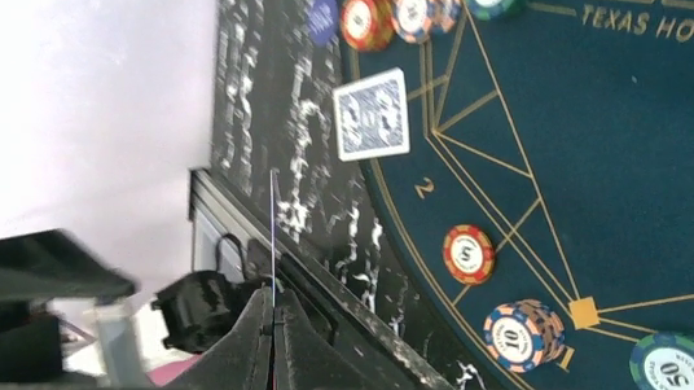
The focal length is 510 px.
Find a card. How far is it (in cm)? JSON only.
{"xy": [370, 104], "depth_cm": 42.2}
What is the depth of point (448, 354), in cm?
39.6
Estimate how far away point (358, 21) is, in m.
0.388
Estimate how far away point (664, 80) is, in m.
0.239
